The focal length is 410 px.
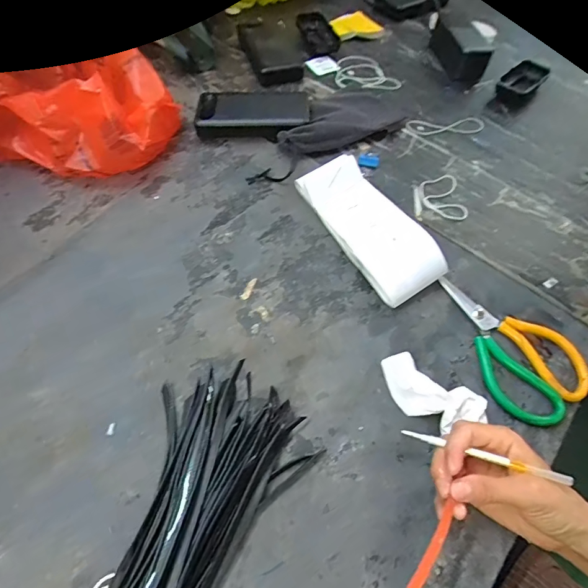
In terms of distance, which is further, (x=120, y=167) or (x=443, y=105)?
(x=443, y=105)

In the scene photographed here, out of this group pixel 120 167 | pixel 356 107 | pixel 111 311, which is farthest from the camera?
pixel 356 107

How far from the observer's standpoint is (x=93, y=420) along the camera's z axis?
38.7 cm

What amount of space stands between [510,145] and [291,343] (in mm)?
470

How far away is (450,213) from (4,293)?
0.526 meters

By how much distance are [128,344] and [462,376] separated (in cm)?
34.5

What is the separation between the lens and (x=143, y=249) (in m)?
0.492

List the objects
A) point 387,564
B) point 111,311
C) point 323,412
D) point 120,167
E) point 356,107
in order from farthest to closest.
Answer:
point 356,107 > point 120,167 > point 111,311 > point 323,412 > point 387,564

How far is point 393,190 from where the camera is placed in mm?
549

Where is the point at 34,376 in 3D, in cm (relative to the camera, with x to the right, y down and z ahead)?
(-25.4, 8.1, 40.6)

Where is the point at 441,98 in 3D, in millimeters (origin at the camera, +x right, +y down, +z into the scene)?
(238, -314, 669)

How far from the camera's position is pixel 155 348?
0.428 m

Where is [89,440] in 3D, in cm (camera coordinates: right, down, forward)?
(-18.6, 13.4, 37.8)

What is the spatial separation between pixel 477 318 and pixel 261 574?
1.055 ft

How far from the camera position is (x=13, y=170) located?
1.802 feet

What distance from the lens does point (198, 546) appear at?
324 mm

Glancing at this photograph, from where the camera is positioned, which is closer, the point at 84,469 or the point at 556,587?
the point at 84,469

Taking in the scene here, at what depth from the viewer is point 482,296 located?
0.468m

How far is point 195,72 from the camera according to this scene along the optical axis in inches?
26.21

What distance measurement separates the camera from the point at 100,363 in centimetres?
41.7

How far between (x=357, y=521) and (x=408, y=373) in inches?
5.45

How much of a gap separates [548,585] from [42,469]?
1.636 ft

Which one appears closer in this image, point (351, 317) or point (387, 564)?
point (387, 564)
